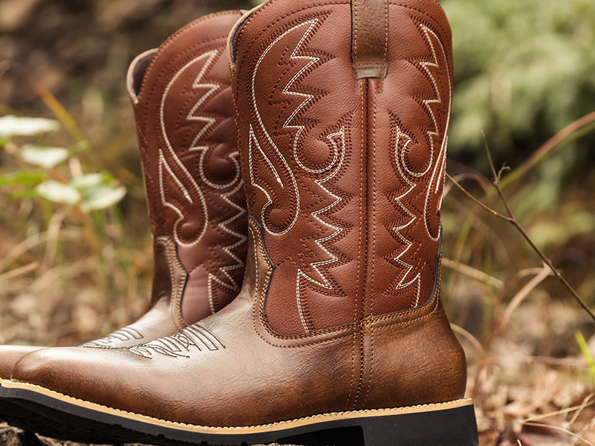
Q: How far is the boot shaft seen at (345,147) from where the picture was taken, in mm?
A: 693 millimeters.
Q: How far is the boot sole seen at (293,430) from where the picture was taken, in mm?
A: 680 millimeters.
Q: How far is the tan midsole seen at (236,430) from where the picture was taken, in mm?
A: 663 millimeters.
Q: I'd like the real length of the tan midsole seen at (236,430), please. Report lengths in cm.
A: 29.6 centimeters.
